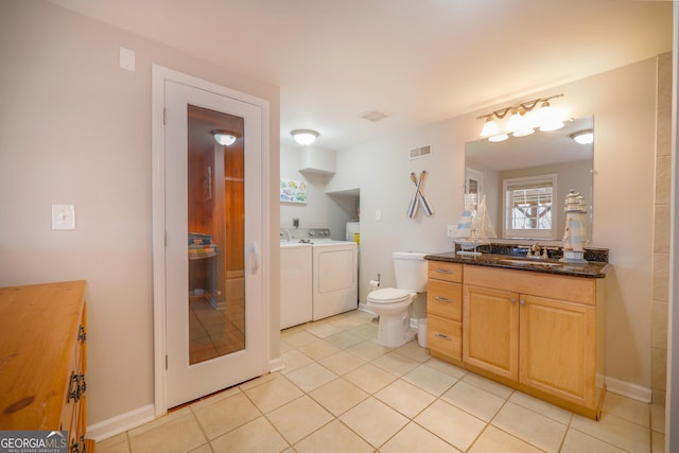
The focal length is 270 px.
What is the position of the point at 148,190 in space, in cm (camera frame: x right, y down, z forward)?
(-114, -21, 163)

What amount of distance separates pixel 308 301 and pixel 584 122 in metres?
2.94

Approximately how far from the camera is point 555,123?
2133 mm

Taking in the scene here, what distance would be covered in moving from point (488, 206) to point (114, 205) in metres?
2.83

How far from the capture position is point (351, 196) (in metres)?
4.53

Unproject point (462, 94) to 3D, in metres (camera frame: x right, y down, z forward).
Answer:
(1.03, -1.10, 2.30)

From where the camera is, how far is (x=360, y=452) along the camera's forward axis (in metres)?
1.40

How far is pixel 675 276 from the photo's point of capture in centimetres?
72

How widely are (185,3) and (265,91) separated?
30.8 inches

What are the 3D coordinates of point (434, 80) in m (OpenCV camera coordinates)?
(0.72, -1.11, 2.07)

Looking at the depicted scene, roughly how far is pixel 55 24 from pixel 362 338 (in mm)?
3029

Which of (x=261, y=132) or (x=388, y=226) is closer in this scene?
(x=261, y=132)

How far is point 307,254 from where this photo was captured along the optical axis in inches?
123

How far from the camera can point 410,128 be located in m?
3.10

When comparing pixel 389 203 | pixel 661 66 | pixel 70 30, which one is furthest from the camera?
pixel 389 203

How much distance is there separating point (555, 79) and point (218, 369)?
3220 mm

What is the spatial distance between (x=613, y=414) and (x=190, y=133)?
10.4 ft

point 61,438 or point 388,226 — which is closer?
point 61,438

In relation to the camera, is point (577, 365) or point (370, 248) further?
point (370, 248)

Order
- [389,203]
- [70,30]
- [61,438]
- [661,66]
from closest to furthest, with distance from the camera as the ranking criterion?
[61,438] < [70,30] < [661,66] < [389,203]

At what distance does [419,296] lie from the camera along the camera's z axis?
2.98 metres

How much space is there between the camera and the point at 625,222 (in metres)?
1.88

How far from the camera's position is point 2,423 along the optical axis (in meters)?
0.43
